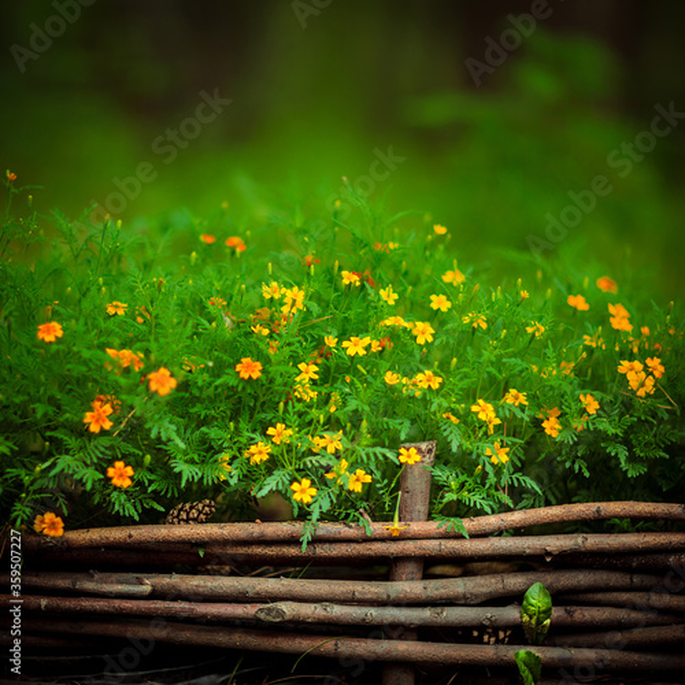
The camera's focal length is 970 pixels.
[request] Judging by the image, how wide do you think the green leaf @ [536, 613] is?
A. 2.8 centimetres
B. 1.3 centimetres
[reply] A.
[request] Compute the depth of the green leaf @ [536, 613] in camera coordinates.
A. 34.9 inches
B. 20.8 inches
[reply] A.
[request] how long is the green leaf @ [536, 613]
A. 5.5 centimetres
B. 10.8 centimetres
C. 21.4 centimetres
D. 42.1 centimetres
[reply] A.
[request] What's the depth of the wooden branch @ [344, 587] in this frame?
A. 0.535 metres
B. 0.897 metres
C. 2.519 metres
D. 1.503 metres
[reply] B.
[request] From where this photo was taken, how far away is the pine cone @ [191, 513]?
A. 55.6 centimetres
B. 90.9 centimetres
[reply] B.
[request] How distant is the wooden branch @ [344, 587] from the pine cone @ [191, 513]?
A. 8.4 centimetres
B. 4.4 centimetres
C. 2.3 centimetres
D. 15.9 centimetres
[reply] D.
